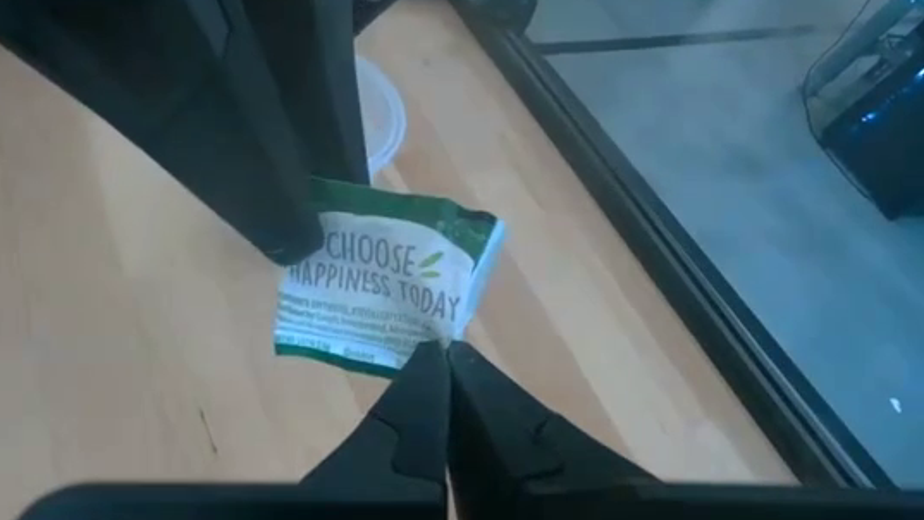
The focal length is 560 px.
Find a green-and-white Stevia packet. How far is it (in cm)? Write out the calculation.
Position in the image: (381, 288)
Edge pixels: (298, 261), (477, 302)
Size in the image = √((477 - 298)² + (302 - 261)²) = 184 px
Physical size ≈ 3.8 cm
Depth = focal length · physical size / size in the image = 560 · 3.8 / 184 = 11.6 cm
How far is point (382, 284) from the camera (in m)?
0.115
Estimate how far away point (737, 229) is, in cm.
187.1
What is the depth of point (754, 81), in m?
2.451
